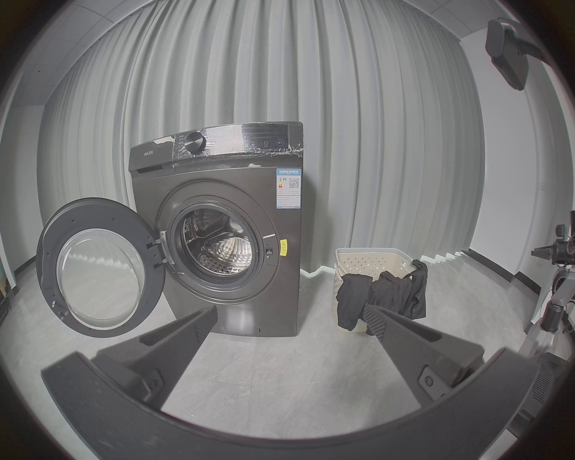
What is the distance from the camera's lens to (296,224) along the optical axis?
45.5cm

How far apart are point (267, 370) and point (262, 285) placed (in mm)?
374

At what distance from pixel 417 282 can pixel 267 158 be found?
721 mm

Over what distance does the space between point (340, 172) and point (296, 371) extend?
3.609ft

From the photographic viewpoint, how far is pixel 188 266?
0.526 metres

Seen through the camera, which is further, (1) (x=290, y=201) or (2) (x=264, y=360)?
(2) (x=264, y=360)

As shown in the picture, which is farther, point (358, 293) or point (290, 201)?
point (358, 293)

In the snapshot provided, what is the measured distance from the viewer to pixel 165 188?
40.9cm

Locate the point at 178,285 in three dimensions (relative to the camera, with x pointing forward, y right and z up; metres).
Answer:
(0.529, -0.441, -0.225)

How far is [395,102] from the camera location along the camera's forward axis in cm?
75.8

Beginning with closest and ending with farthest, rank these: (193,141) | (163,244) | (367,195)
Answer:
1. (193,141)
2. (163,244)
3. (367,195)

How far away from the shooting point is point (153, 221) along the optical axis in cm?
44.6

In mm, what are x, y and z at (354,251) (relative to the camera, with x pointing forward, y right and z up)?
(767, 351, -112)

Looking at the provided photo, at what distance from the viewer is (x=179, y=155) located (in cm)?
37.0

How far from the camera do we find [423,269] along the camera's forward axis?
20.15 inches

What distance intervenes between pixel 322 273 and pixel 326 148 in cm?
88.6

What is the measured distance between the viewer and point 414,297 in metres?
0.497

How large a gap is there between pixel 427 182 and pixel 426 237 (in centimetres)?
48.6

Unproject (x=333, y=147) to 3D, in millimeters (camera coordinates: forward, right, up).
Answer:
(931, 304, 542)

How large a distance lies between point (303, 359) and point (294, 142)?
31.38 inches

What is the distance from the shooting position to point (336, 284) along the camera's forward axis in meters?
0.688

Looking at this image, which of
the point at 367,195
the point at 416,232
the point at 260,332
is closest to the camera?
the point at 260,332

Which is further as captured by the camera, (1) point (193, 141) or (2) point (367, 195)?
(2) point (367, 195)
